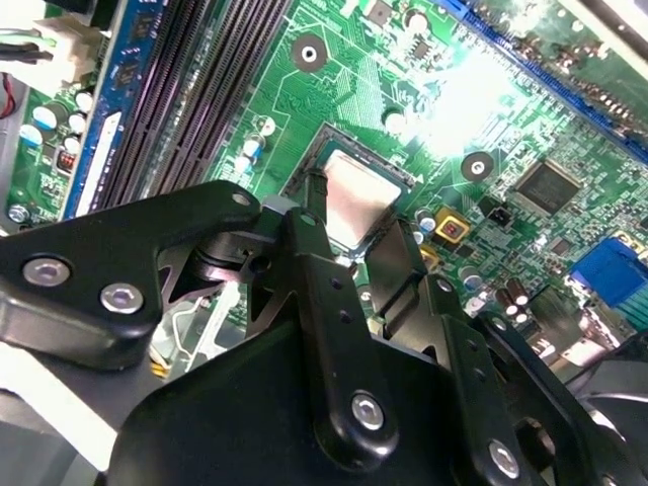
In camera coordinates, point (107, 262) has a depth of 2.8 inches.
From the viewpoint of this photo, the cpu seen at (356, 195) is 6.1 inches away.
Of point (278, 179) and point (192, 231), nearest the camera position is point (192, 231).
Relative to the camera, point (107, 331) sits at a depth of 2.4 inches.
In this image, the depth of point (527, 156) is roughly 6.0 inches.
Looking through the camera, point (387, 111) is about 5.7 inches away.
